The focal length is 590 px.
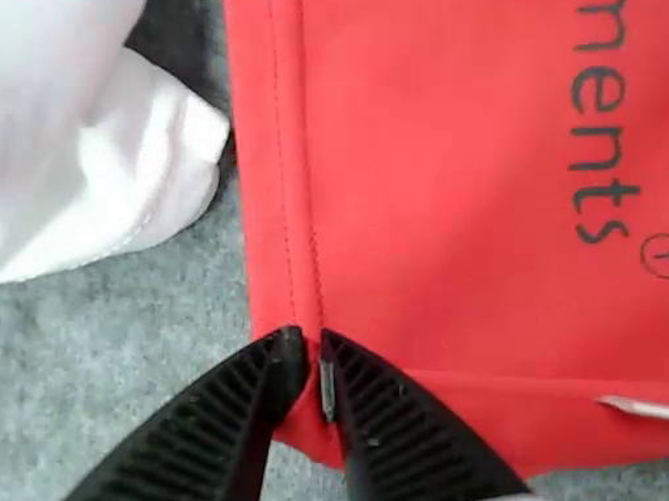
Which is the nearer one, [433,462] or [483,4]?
[433,462]

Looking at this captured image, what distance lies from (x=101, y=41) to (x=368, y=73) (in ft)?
0.20

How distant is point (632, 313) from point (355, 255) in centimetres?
6.5

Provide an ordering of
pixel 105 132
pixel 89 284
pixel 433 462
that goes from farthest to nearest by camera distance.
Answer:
pixel 89 284 → pixel 105 132 → pixel 433 462

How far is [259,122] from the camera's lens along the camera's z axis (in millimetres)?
143

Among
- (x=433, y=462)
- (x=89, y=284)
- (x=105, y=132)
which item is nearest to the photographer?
(x=433, y=462)

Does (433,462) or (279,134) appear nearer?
(433,462)

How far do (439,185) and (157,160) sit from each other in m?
0.07

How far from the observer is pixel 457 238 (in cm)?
14.1

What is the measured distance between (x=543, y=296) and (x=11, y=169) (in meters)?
0.12

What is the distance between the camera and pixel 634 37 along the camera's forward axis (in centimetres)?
13.5

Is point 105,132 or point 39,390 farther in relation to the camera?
point 39,390

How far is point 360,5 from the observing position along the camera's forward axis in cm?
14.1

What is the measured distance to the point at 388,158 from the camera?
0.14 metres

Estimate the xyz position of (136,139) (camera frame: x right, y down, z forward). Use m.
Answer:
(-0.044, -0.025, 0.132)

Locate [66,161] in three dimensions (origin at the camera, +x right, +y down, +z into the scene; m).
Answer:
(-0.055, -0.018, 0.123)

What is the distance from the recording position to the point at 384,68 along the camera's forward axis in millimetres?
142

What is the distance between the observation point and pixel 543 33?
5.39 inches

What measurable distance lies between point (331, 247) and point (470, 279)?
0.111ft

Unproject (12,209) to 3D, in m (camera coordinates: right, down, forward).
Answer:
(-0.065, -0.008, 0.120)

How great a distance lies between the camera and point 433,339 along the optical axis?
0.14 m

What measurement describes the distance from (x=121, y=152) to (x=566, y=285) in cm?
10.5

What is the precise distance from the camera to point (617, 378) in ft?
0.46
